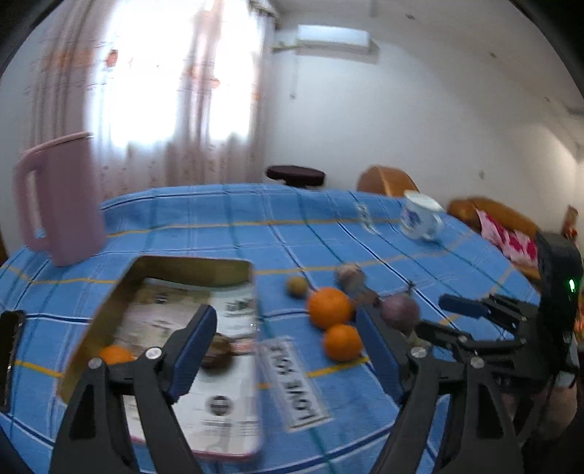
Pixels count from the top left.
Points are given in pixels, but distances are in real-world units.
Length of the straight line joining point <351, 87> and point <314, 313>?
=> approx. 2668 mm
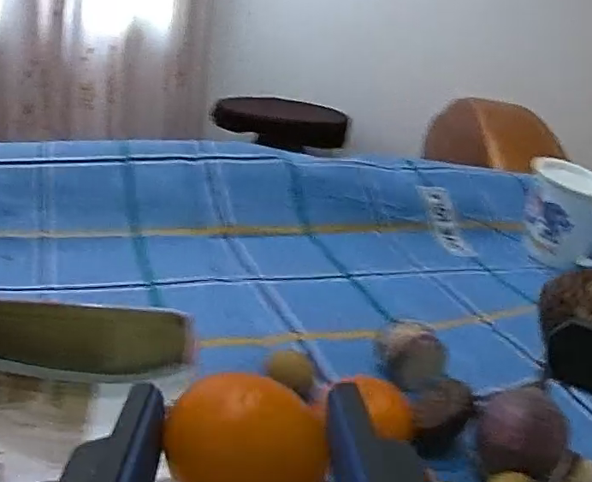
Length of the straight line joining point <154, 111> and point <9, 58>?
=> approx. 937 mm
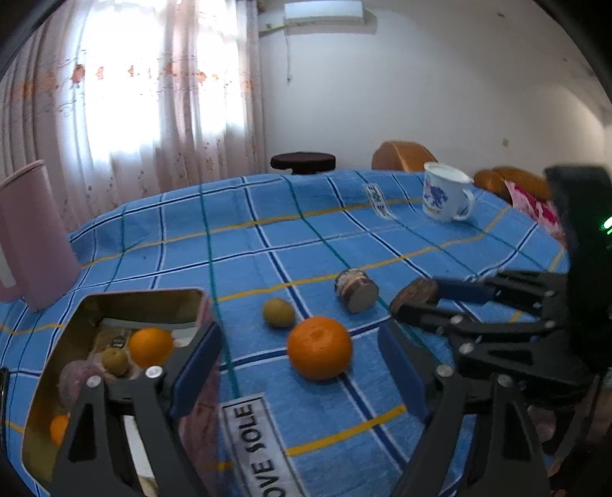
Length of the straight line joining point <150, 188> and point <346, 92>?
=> approx. 2059 mm
